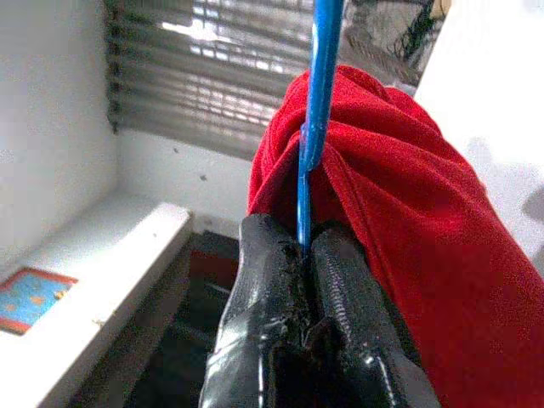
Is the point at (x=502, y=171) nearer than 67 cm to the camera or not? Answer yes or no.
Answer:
Yes
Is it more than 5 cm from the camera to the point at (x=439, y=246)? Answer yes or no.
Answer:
Yes
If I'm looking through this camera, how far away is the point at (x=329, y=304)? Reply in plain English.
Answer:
6.3 cm.
